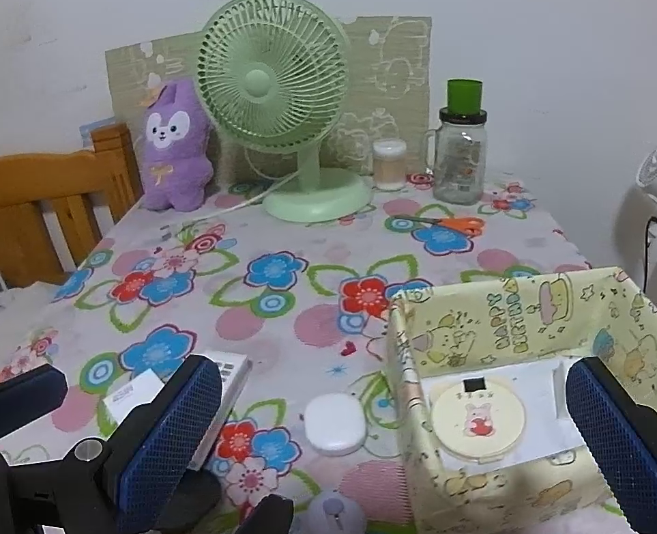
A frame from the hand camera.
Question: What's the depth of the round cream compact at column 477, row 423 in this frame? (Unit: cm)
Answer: 27.9 cm

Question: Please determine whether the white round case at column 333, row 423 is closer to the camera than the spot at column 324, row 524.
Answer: nope

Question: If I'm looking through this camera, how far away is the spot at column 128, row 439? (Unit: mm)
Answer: 78 mm

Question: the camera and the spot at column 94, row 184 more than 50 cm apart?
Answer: yep

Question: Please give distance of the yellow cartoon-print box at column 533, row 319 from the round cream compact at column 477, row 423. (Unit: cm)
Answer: 9.3 cm

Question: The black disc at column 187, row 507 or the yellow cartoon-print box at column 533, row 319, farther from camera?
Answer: the yellow cartoon-print box

